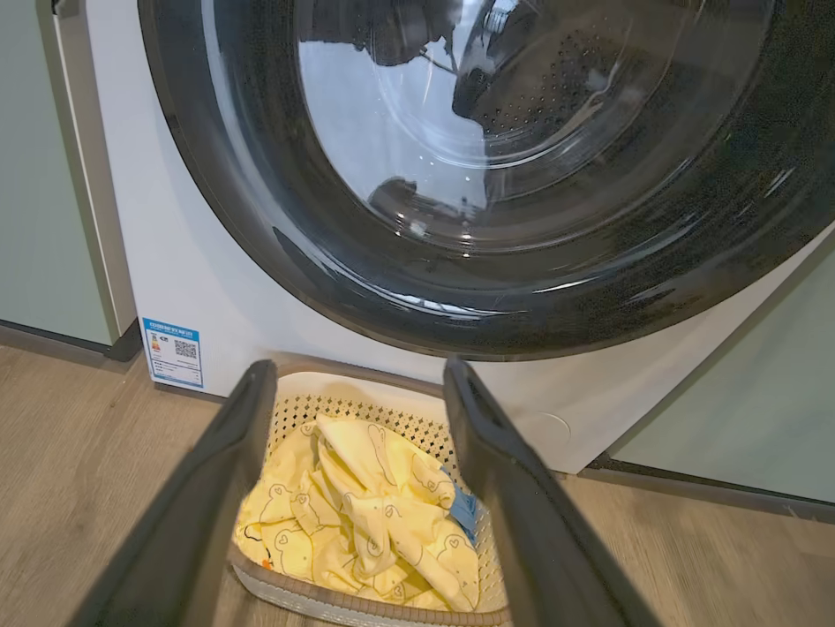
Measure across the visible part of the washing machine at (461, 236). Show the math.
True size ~ 55.2 cm
Opposite edges: (124, 236), (825, 236)
Size in the image = 825 - 124 = 701 px
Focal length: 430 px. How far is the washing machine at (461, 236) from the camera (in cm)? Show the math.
Depth = focal length * true size / size in the image = 430 * 55.2 / 701 = 33.9 cm
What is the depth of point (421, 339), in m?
0.391
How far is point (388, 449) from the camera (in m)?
0.506
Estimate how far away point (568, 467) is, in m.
0.579
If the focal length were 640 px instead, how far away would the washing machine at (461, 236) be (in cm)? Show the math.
Depth = focal length * true size / size in the image = 640 * 55.2 / 701 = 50.4 cm
